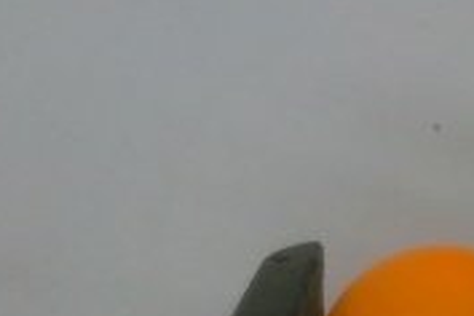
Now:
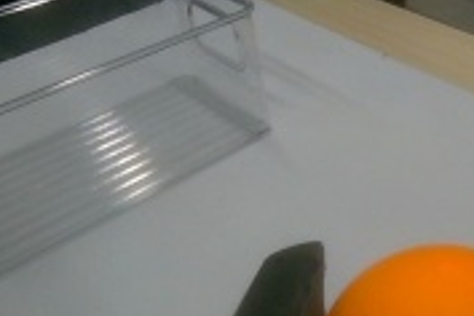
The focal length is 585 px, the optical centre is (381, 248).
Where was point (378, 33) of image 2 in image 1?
out of view
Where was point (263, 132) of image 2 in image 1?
out of view
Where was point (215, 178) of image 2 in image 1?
out of view
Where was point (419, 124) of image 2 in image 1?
out of view
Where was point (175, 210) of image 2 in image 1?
out of view
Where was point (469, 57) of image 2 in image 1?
out of view
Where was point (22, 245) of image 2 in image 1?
out of view
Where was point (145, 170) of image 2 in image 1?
out of view
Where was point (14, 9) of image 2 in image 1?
out of view
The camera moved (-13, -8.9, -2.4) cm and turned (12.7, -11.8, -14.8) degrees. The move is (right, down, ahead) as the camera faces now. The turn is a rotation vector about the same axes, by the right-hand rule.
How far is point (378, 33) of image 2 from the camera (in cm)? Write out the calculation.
Same point in image 1: out of view, so can't triangulate
Depth ≈ 46.5 cm
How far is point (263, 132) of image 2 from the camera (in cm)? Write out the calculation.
Same point in image 1: out of view, so can't triangulate
Depth ≈ 33.6 cm
